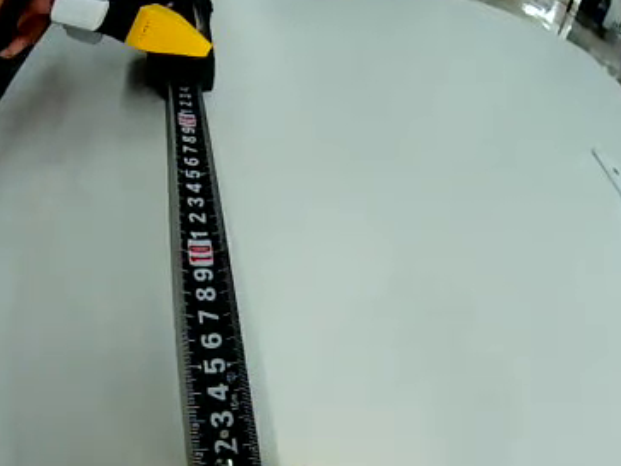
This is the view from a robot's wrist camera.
**Question:** What's the camera's distance to the surface at (418,306)? Measure in millimeters. Digits only.
**Answer:** 160

**Question:** Is the surface at (50,442) nearer to the point the photo was taken from than the surface at (270,5)?
**Answer:** yes

**Question:** How much greater is the camera distance to the surface at (243,26) than to the surface at (514,396)? Measure in millimeters. Digits only.
**Answer:** 152

**Question:** Compute the depth of the surface at (441,31) in camera coordinates. Measure in millimeters. Digits only.
**Answer:** 344

**Question:** In this picture, how far from the camera is the surface at (156,36)? Measure in millimeters. Digits only.
**Answer:** 183

**Question:** How far does the surface at (243,26) sit from the surface at (418,306)? Measure in millimeters. Digits only.
**Answer:** 282

